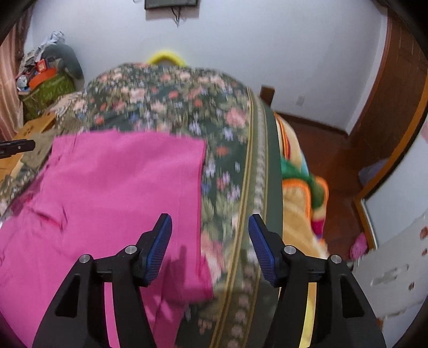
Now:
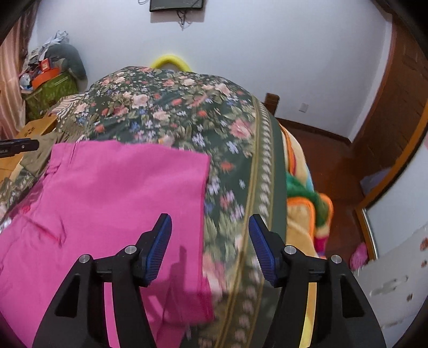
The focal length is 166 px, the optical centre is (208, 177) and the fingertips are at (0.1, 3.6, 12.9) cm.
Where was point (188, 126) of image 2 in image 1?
[184, 115]
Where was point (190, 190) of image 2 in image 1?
[187, 173]
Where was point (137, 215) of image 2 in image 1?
[137, 198]
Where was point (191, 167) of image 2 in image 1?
[188, 151]
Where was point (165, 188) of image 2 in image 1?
[164, 172]
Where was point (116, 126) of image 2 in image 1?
[115, 118]
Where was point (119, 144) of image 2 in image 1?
[119, 134]
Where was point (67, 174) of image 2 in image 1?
[68, 164]
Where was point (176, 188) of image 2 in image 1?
[174, 171]
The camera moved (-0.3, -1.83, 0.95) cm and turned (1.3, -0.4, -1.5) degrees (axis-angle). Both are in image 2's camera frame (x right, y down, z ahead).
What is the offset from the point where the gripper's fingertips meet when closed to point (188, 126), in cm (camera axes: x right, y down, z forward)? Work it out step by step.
Same point in image 1: (184, 115)
Lens distortion: small
Corrected for the turn = (184, 115) rotated by (-1.3, 0.4, 1.5) degrees = (187, 119)
Shift in y = 119 - 126 = -7 px, too small to triangulate
Depth by eye: about 28.1 cm
Right of the camera: about -3.6 cm
Down from the camera: about -9.1 cm
Offset = (right, down, depth) - fingertips = (-3.6, -9.1, 28.1) - (0.1, 3.6, 12.9) = (-3.7, -12.7, 15.2) cm
Would the fingertips close on that exact spot? no
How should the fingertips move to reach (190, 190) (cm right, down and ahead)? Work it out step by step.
Same point in image 1: (187, 173)
Lens distortion: small
Corrected for the turn = (187, 173) rotated by (-1.3, 0.4, 1.5) degrees = (188, 176)
Shift in y = 176 - 190 = -14 px
Pixels from centre = 176 - 177 = -1 px
Depth = (focal length * move down - pixels from centre * move ahead) / shift = (166 * (-1.83) - (-1) * 0.95) / (-14) = (-303.78 - (-0.95)) / (-14) = -302.83 / (-14) = 21.6 cm
Right of the camera: about -2.5 cm
Down from the camera: about 1.7 cm
Offset = (right, down, depth) - fingertips = (-2.5, 1.7, 21.6) - (0.1, 3.6, 12.9) = (-2.6, -1.9, 8.7) cm
Would the fingertips close on that exact spot? no
